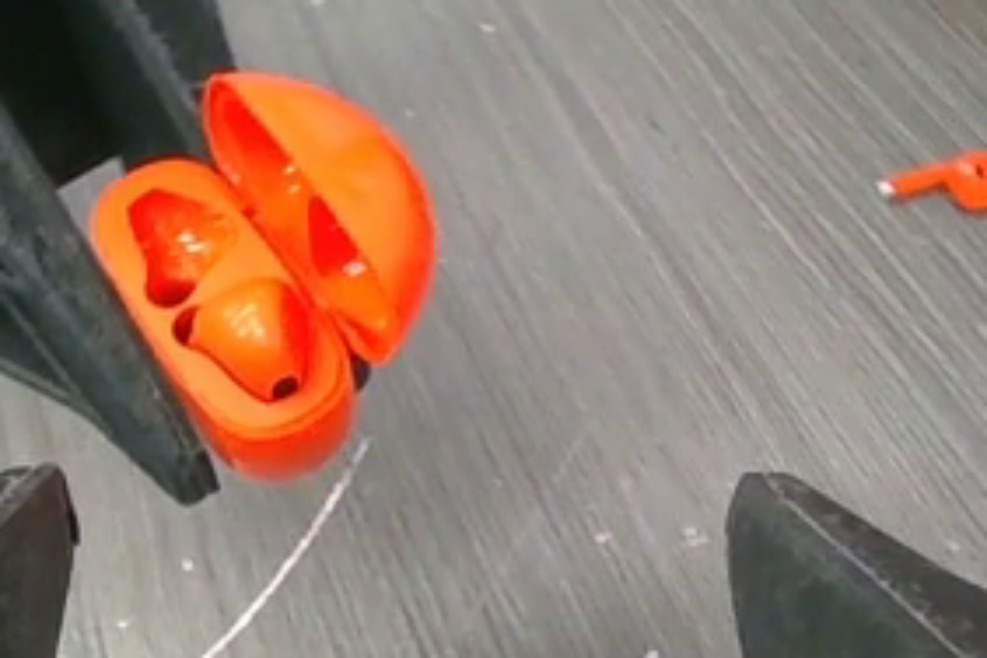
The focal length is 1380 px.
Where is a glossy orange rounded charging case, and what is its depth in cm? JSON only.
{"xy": [267, 267], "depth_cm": 18.5}
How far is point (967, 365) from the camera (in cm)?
36.2
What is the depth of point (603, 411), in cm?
37.7
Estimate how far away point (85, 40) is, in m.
0.226
